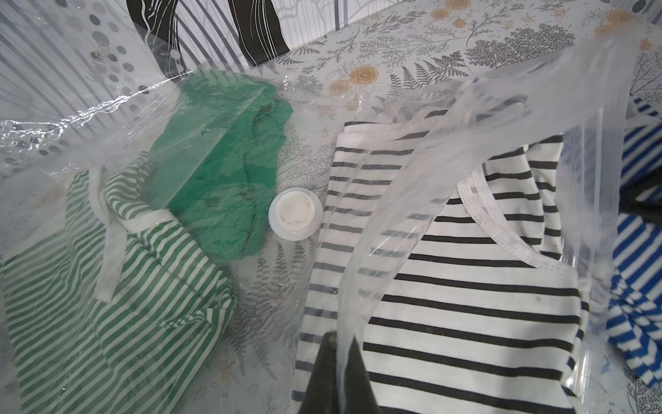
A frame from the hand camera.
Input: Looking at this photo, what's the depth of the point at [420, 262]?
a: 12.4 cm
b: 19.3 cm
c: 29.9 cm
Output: b: 19.3 cm
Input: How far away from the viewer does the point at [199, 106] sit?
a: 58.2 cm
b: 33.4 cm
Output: b: 33.4 cm
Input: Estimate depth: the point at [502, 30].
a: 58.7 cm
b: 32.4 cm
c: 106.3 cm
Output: b: 32.4 cm
